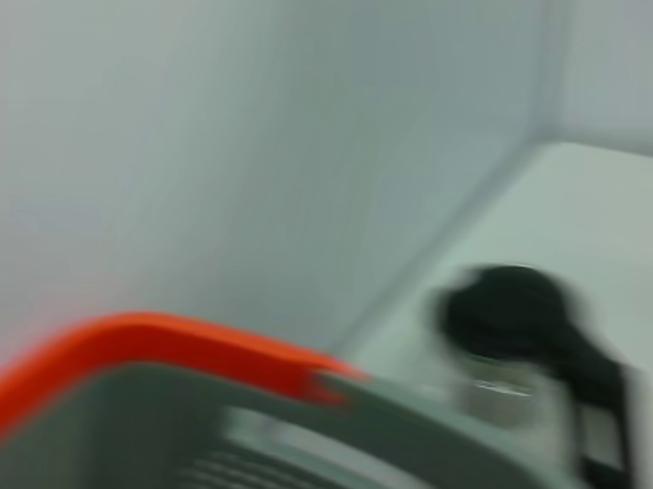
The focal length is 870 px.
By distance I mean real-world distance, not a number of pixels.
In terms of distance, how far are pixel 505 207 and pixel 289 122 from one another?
0.312 m

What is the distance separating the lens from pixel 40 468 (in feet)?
1.369

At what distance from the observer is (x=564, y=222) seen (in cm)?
76.3

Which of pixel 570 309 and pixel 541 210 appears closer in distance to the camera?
pixel 570 309

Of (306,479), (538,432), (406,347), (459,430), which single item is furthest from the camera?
(406,347)

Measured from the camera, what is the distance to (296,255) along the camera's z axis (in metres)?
0.596

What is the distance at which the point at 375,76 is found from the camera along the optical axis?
2.023 feet

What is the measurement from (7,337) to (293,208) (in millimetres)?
228

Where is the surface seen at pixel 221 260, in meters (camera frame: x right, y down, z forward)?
(-0.063, 0.009, 0.520)

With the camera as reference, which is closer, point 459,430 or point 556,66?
point 459,430

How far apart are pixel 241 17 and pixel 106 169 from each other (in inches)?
4.63

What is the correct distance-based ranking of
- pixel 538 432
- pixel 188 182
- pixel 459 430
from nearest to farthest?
pixel 459 430 < pixel 188 182 < pixel 538 432

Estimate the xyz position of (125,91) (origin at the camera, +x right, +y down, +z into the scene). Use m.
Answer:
(-0.095, -0.073, 0.412)

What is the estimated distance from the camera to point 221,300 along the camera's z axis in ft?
1.755

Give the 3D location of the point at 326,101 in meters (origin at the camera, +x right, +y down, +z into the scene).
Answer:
(0.000, -0.094, 0.571)

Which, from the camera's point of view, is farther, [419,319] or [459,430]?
[419,319]

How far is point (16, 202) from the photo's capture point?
37.6cm

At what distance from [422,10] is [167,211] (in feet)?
0.928

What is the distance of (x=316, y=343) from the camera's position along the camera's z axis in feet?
2.119

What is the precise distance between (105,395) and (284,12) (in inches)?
9.36

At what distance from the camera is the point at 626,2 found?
2.518ft

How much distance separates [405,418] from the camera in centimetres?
33.9

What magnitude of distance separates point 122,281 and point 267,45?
0.160m
